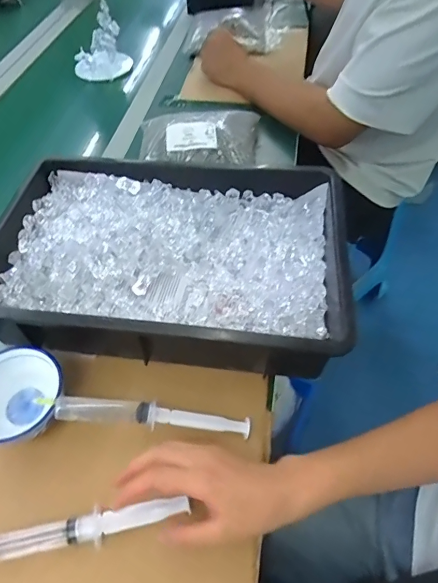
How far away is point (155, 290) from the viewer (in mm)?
523

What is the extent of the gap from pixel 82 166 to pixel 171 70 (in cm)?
58.4

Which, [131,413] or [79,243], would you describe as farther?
[79,243]

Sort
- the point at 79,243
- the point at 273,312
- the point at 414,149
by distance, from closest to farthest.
1. the point at 273,312
2. the point at 79,243
3. the point at 414,149

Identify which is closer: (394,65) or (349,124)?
(394,65)

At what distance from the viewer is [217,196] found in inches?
22.09

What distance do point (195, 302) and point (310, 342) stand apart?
175 millimetres

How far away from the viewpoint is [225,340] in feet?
1.275

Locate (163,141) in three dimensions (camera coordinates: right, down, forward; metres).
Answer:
(-0.091, -0.243, 0.653)

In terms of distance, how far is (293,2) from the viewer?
3.830 feet

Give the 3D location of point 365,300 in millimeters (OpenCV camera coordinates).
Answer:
(509, 31, 1465)

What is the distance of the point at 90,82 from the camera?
0.966 m

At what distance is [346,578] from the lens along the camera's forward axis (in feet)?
1.494

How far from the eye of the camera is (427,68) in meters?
0.615

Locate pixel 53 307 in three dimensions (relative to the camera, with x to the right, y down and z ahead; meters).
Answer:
(-0.200, 0.020, 0.480)

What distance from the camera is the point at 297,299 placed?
1.506 ft

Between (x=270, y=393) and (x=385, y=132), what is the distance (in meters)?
0.507

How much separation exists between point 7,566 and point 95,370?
19.5cm

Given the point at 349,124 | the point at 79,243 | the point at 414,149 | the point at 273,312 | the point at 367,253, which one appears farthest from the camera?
the point at 367,253

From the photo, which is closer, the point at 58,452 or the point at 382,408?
the point at 58,452

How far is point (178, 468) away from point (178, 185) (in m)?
0.390

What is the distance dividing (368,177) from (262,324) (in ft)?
1.881

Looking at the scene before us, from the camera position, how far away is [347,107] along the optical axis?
2.240ft
